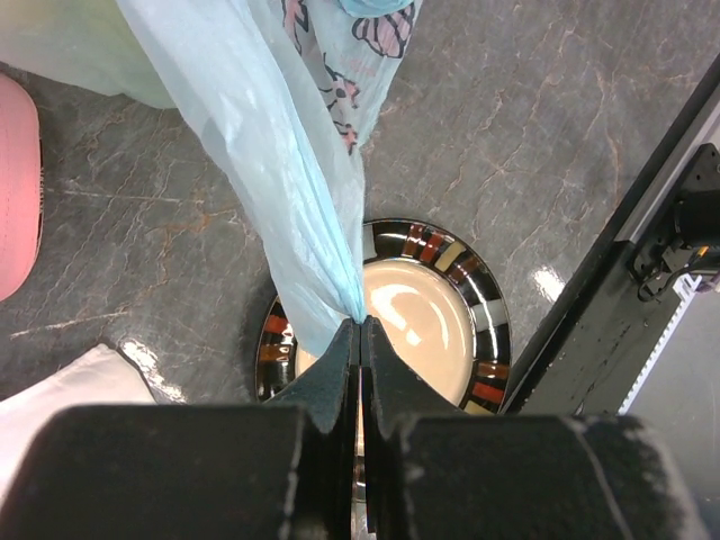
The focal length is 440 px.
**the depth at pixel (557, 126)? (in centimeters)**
44 centimeters.

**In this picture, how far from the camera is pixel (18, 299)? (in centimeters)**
27 centimeters.

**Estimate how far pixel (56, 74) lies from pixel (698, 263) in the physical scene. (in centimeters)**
65 centimeters.

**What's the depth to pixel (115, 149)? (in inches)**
11 inches.

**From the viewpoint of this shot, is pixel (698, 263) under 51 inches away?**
Yes.

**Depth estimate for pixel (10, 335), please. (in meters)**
0.27 meters.

